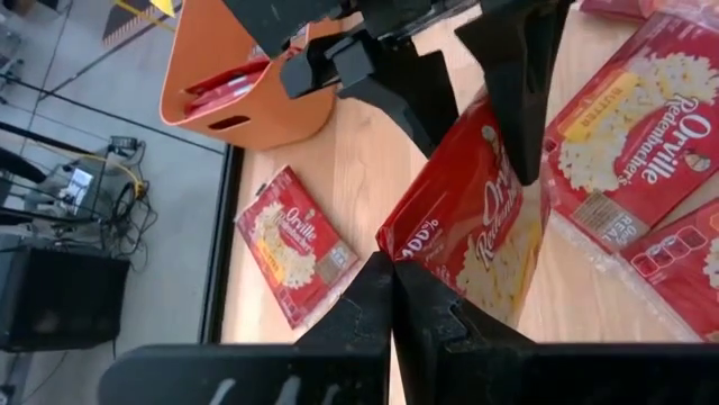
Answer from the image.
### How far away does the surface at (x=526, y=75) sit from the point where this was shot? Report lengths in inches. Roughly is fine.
It's roughly 5 in from the lens.

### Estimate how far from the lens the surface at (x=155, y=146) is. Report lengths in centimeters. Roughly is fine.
Around 241 cm.

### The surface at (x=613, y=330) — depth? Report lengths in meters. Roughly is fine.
Depth: 0.24 m.

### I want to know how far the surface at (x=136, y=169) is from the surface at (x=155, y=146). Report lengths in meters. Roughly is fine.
I get 0.22 m.

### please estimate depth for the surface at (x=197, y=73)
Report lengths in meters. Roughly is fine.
Roughly 0.46 m from the viewpoint.

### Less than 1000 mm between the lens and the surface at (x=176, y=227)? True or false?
false

